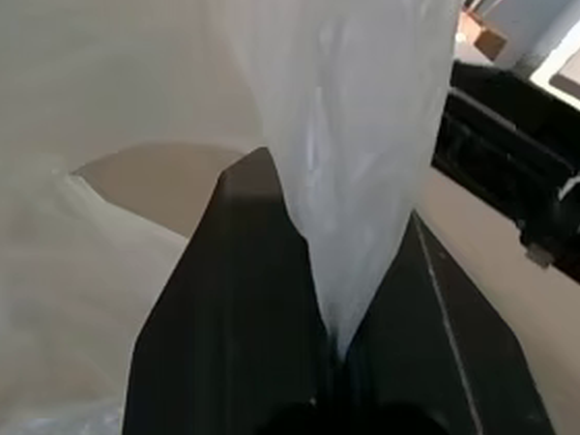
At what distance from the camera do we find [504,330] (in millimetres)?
68

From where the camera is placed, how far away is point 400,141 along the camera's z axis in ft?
0.227

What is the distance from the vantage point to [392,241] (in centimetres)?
6.8

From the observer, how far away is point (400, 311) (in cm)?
6.6

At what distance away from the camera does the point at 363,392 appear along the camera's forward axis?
2.50 inches

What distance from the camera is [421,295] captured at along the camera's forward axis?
0.067m

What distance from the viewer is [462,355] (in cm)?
6.5

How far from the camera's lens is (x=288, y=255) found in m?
0.068

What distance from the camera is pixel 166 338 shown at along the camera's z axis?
2.54 inches
